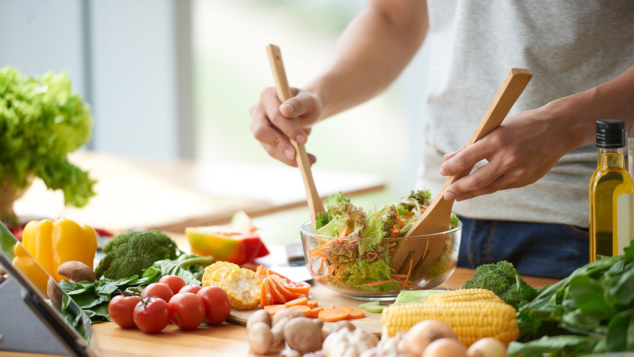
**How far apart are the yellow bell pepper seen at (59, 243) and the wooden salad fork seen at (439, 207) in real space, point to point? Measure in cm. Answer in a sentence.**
Measured point to point, the yellow bell pepper seen at (59, 243) and the wooden salad fork seen at (439, 207) are 49.8 cm apart.

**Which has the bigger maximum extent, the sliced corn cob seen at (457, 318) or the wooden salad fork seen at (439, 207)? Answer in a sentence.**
In actual size, the bigger of the wooden salad fork seen at (439, 207) and the sliced corn cob seen at (457, 318) is the wooden salad fork.

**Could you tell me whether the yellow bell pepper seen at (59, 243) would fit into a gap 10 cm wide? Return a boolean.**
true

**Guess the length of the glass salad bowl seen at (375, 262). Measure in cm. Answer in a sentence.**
Lengthwise, the glass salad bowl seen at (375, 262) comes in at around 18.2 cm.

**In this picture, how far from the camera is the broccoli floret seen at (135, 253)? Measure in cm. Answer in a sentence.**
Relative to the camera, the broccoli floret seen at (135, 253) sits at a depth of 123.3 cm.

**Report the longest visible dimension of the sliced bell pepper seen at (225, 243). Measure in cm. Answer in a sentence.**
At full length, the sliced bell pepper seen at (225, 243) measures close to 12.0 cm.

